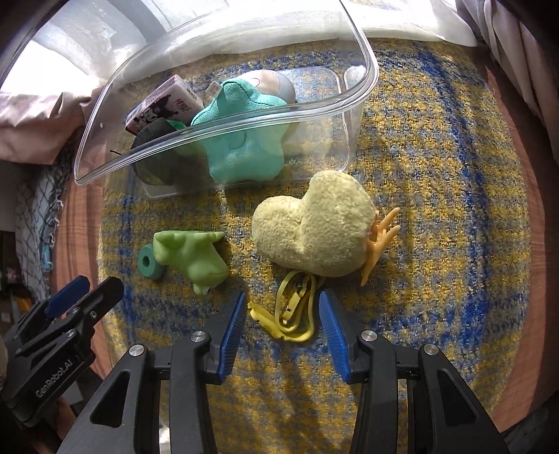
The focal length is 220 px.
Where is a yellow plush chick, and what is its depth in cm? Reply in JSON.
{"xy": [328, 232], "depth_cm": 11.0}
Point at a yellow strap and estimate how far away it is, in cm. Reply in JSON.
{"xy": [284, 322], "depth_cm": 14.5}
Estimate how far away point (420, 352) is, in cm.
6.2
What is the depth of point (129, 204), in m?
0.205
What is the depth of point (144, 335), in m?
0.189
